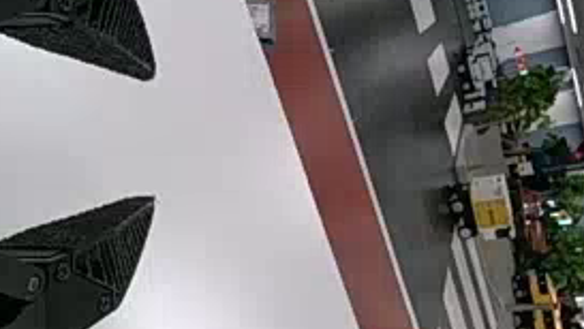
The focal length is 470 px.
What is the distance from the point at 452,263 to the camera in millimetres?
5155

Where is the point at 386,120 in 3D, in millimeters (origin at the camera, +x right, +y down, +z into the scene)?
(826, -386, 4015)

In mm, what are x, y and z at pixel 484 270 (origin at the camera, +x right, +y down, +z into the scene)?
(2840, 1561, 6770)

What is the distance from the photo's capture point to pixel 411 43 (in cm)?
569.9

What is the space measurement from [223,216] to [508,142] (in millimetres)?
10638

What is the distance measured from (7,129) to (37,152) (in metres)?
0.025

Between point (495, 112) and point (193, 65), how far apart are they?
8779mm

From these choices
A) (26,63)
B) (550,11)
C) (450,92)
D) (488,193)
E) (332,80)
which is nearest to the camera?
(26,63)

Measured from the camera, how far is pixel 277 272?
563 mm

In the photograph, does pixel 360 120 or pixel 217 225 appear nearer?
pixel 217 225

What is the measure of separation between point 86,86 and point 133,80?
0.166 feet

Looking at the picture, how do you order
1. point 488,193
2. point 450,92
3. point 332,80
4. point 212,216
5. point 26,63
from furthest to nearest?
1. point 450,92
2. point 488,193
3. point 332,80
4. point 212,216
5. point 26,63

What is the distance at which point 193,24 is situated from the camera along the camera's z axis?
20.02 inches

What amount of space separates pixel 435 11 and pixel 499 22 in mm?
6197

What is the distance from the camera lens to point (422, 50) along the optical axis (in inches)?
243.62

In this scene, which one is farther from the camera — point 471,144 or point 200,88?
point 471,144

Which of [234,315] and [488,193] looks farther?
[488,193]

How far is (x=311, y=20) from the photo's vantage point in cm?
296.3

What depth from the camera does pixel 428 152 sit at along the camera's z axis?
17.279 feet

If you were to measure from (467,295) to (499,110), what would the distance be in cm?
424.7

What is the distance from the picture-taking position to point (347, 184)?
2953 millimetres

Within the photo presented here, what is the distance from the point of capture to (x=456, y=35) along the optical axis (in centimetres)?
980.0

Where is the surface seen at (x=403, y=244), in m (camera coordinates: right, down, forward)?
(0.896, 0.643, 3.725)
